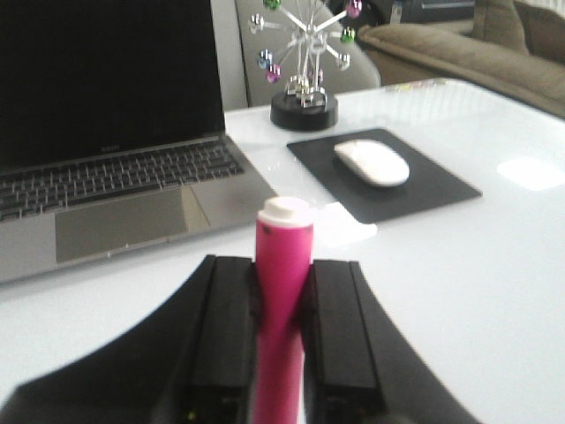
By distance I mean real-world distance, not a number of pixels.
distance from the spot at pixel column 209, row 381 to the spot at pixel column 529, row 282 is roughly 38.9 cm
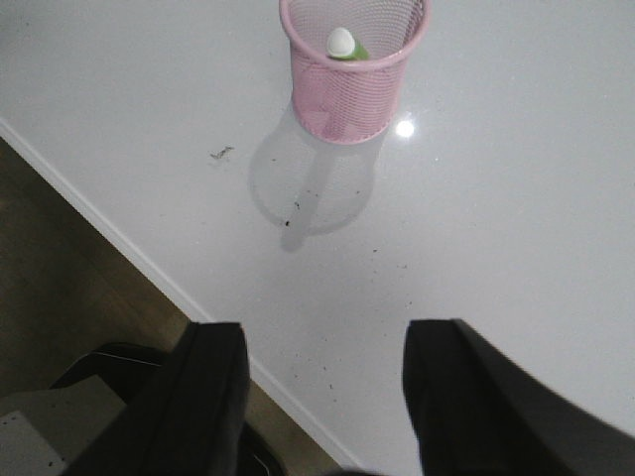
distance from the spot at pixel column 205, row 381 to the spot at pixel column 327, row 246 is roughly 25.7 cm
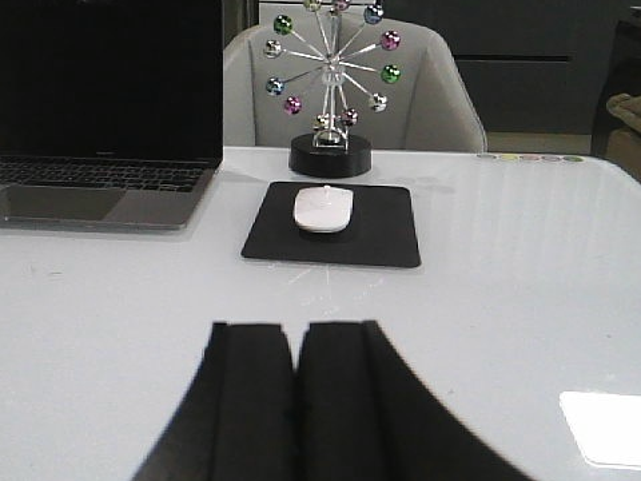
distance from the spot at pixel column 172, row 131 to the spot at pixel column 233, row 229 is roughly 22.6 cm
